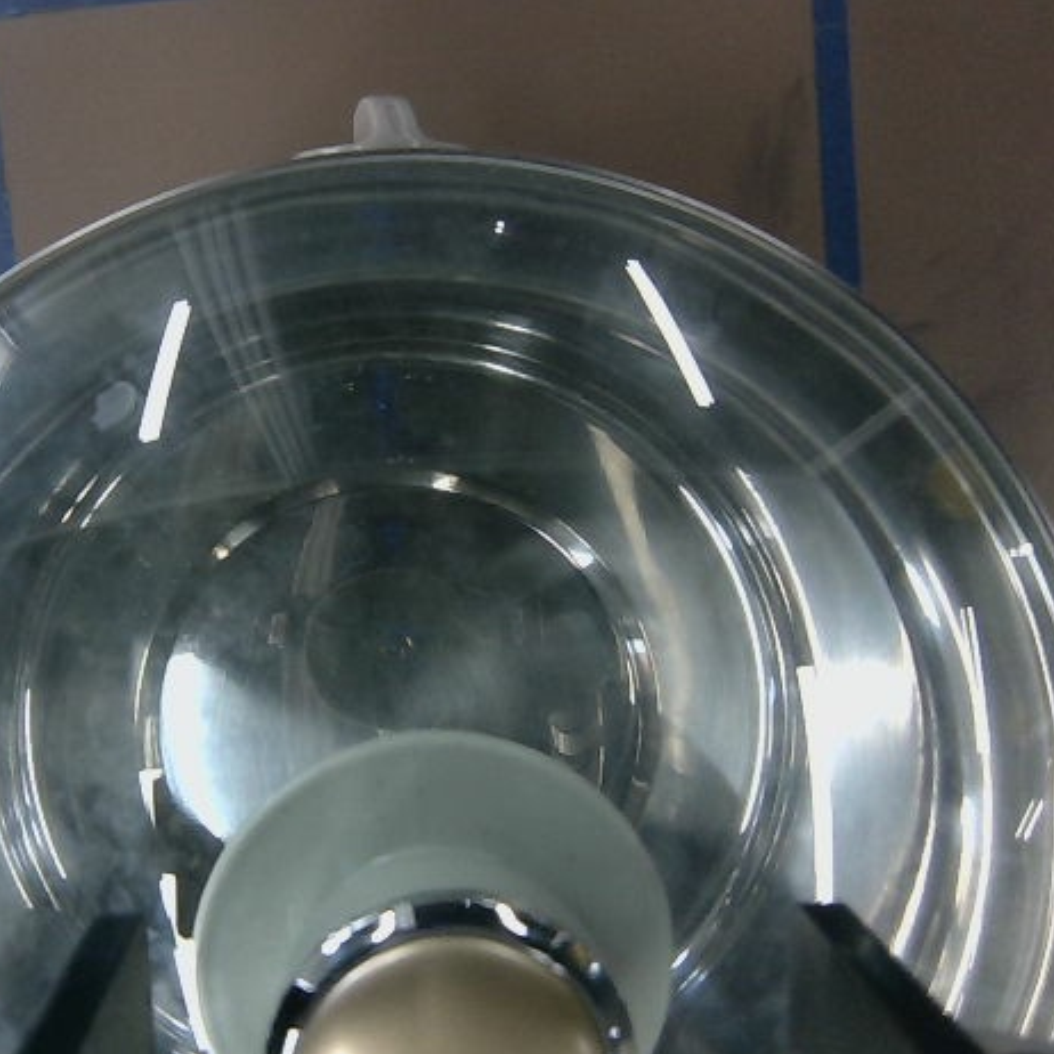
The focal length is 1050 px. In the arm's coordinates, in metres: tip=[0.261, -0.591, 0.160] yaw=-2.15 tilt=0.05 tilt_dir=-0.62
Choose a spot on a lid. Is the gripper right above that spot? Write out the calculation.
Lid: pixel (236, 452)
Spot straight below the gripper: (461, 932)
Error right in the picture: about -0.044 m
Error up in the picture: about 0.076 m
Picture right, in the arm's axes = (cos(yaw), sin(yaw)) = (cos(-2.15), sin(-2.15)) = (-0.547, -0.837)
Picture up, in the arm's axes = (-sin(yaw), cos(yaw)) = (0.837, -0.547)
Move = error right * picture right + error up * picture up = -0.044 * (-0.547, -0.837) + 0.076 * (0.837, -0.547) = (0.088, -0.005) m
New position = tip + move = (0.261, -0.591) + (0.088, -0.005) = (0.349, -0.596) m
Length of the move = sqrt(0.088^2 + (-0.005)^2) = 0.088 m
Lined up (within 0.02 m)? 0.088 >= 0.02, so no
